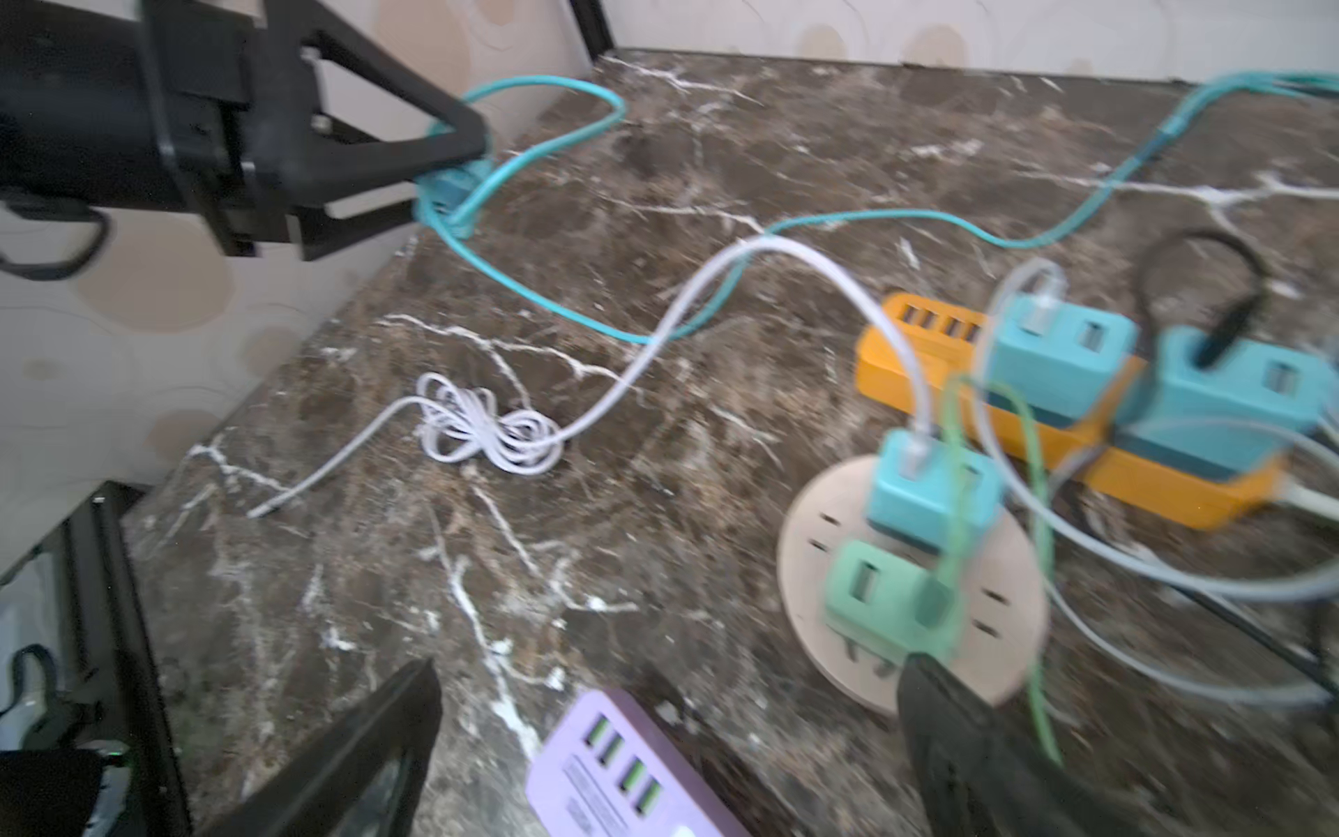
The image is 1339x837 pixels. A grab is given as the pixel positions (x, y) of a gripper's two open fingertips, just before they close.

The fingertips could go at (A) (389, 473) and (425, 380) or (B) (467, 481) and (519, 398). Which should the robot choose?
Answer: B

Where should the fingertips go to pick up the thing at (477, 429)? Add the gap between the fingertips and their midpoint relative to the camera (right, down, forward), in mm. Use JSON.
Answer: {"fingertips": [[491, 485], [515, 407]], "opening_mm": 57, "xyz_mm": [-114, 20, 324]}

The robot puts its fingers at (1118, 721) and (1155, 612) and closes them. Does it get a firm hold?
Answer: Yes

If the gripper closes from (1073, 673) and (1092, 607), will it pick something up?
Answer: No

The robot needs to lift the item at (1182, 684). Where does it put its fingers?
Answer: [[1120, 700], [1141, 630]]

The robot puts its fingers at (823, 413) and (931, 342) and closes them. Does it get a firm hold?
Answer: Yes

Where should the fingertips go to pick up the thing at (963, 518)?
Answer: [[841, 457], [979, 392]]

